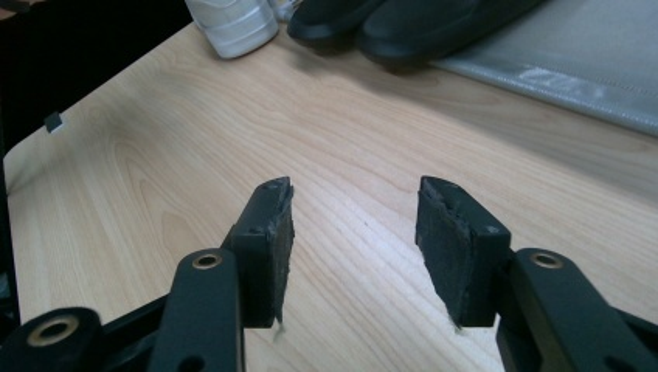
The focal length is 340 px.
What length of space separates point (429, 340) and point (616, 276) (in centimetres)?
9.0

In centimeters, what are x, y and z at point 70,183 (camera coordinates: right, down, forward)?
(-26.6, -0.2, 34.6)

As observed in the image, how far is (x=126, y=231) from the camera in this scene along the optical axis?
0.900ft

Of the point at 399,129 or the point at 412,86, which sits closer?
the point at 399,129

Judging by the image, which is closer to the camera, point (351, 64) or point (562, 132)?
point (562, 132)

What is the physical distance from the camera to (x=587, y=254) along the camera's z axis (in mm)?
161

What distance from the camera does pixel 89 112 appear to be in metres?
0.436

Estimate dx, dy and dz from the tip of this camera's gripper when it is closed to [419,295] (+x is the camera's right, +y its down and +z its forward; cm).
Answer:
(3.8, 5.0, 6.2)

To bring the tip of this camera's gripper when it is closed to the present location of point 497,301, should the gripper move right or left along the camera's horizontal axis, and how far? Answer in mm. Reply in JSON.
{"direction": "right", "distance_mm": 28}

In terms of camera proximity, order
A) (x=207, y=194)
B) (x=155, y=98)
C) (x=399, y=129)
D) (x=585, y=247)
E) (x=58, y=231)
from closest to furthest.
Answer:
(x=585, y=247) < (x=399, y=129) < (x=207, y=194) < (x=58, y=231) < (x=155, y=98)

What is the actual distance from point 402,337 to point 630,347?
0.127 m

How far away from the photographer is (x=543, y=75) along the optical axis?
0.753ft

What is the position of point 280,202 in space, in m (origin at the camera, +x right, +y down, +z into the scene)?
(-0.012, 0.004, 0.087)

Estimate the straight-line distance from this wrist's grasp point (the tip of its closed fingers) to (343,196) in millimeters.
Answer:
115

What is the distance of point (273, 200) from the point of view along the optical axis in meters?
0.087

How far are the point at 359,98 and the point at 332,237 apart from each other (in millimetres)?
130

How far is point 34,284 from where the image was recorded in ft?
0.891

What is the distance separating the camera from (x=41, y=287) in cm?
26.7

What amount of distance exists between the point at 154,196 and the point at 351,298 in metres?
0.202

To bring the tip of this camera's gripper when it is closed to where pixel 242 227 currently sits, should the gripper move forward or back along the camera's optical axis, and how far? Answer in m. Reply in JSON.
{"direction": "back", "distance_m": 0.038}

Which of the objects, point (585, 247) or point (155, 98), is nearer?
point (585, 247)

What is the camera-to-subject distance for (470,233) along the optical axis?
7.1 centimetres

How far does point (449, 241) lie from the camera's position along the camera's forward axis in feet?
0.265

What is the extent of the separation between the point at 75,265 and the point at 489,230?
1.035 ft

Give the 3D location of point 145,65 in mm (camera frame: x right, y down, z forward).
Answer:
(-257, -168, 470)

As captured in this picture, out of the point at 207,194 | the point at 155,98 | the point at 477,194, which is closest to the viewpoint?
the point at 477,194

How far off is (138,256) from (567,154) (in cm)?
29.7
